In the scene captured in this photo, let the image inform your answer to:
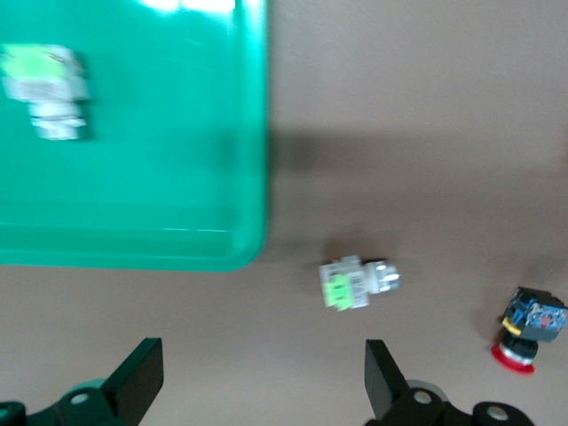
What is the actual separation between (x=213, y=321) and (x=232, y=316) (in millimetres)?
21

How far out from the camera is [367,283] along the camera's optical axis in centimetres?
31.7

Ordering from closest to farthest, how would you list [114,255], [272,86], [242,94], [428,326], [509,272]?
[242,94], [272,86], [114,255], [509,272], [428,326]

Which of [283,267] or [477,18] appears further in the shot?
[283,267]

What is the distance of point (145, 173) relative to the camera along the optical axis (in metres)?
0.287

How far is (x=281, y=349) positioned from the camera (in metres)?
0.370

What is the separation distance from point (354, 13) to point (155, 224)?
0.760ft

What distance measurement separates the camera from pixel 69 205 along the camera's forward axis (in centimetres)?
30.0

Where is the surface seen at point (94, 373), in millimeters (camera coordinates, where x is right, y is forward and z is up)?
(-218, 387, -178)

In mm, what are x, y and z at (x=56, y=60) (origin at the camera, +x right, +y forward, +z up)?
(-156, 230, 105)

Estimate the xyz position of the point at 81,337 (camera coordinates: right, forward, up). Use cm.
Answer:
(-22.0, 36.5, -13.0)

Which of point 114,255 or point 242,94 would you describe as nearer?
point 242,94

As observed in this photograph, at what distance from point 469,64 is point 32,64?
306 millimetres

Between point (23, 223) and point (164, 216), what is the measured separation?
0.130 metres

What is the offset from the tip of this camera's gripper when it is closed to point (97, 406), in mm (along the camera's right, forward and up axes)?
(-45, -65, 7)

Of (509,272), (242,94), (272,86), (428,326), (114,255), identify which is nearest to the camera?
(242,94)

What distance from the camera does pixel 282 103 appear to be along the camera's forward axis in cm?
26.4

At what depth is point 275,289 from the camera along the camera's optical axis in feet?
1.106

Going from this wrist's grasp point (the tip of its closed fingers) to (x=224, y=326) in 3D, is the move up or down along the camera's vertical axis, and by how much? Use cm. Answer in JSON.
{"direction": "down", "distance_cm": 5.1}

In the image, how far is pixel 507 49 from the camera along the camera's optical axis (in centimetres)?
24.8

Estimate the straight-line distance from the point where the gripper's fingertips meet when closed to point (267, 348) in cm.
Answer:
22.0

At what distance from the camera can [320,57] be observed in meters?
0.250

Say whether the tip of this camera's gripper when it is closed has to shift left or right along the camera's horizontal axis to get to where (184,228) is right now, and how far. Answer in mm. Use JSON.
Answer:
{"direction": "left", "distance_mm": 82}

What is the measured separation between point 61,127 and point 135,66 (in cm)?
7.0

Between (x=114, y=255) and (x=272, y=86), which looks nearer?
(x=272, y=86)

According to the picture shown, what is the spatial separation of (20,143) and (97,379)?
268 mm

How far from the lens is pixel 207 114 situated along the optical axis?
0.267 m
